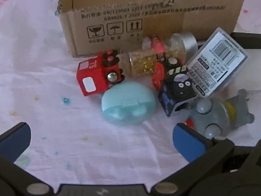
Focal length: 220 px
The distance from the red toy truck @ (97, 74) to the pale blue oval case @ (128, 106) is 1.8 in.
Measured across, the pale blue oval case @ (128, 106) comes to 2.3 in.
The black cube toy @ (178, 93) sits 8.1 in from the camera.
